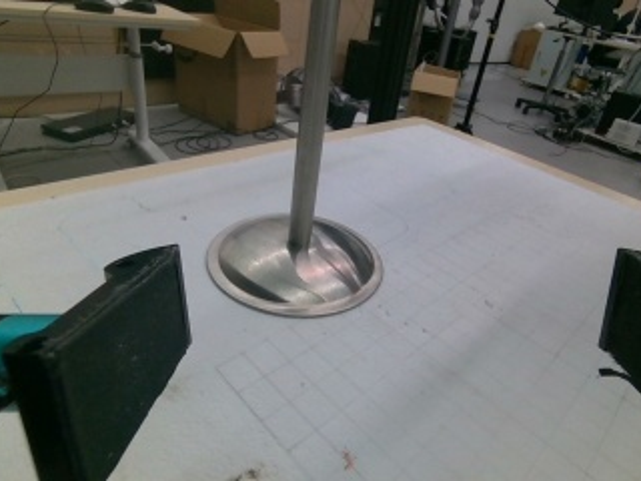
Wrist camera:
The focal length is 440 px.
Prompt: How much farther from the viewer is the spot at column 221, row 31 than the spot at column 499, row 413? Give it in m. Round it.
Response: 1.84 m

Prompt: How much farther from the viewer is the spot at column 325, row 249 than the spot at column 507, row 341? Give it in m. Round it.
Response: 0.06 m

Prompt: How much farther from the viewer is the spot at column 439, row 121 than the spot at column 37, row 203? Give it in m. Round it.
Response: 2.45 m

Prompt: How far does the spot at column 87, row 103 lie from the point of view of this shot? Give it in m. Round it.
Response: 2.25 m

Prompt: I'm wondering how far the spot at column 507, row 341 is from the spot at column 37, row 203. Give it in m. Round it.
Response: 0.42 m

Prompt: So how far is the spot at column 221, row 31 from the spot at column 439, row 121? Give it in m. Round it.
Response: 1.50 m

